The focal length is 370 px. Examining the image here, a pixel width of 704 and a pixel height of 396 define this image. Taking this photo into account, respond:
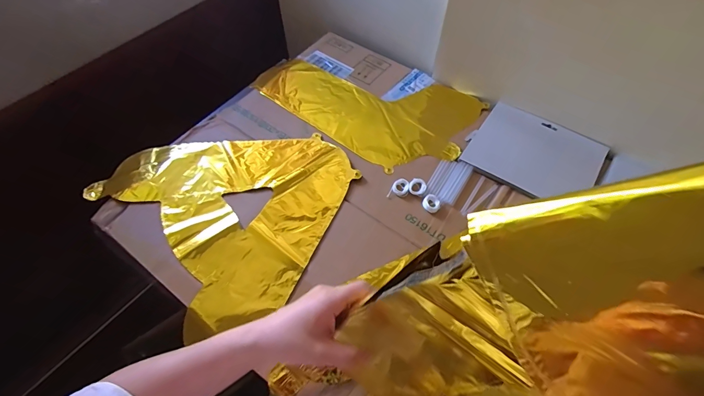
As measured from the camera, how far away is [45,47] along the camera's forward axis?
809 millimetres

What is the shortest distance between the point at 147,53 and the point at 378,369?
35.29 inches

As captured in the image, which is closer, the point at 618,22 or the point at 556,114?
the point at 618,22

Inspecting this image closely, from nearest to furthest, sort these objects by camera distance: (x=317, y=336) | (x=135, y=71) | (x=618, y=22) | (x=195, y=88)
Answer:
1. (x=317, y=336)
2. (x=618, y=22)
3. (x=135, y=71)
4. (x=195, y=88)

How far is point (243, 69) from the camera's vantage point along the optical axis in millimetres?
1156

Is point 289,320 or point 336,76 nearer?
point 289,320

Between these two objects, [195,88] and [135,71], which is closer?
[135,71]

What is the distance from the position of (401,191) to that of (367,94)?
22.6cm

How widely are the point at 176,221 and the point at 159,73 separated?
58.9 cm

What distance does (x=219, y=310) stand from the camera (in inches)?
19.05

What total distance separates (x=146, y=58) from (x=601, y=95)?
97.8 cm

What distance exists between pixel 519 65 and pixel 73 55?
3.215 ft

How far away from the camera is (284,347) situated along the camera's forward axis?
31.9 cm

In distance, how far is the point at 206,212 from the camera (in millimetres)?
553

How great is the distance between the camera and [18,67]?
806 millimetres

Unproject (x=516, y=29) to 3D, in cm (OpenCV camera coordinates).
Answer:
(28.0, -28.7, 62.3)

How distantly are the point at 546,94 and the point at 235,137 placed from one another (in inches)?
21.83

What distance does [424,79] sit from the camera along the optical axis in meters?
0.710

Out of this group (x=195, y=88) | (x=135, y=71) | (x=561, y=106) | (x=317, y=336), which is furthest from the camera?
(x=195, y=88)

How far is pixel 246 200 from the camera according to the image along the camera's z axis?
559 millimetres

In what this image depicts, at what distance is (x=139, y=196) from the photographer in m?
0.576

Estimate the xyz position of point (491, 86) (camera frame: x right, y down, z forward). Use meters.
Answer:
(0.259, -0.206, 0.679)

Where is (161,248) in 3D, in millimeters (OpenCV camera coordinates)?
(-271, 72, 521)
